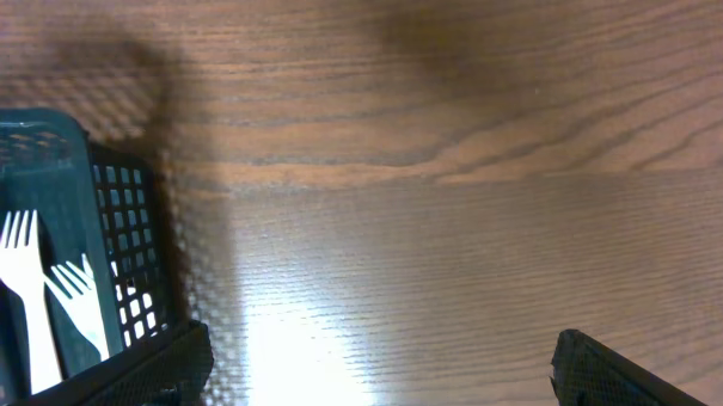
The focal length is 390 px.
How far should you strafe to line up with the white fork at pixel <22, 276>? I need it in centimeters. Answer in a sentence.
I'd say 22.9 centimeters to the left.
Report the distance the white fork at pixel <22, 276> lies ahead of the fingertips along the gripper's heading. I need it in centimeters. Answer in a sentence.
That'd be 13.3 centimeters.
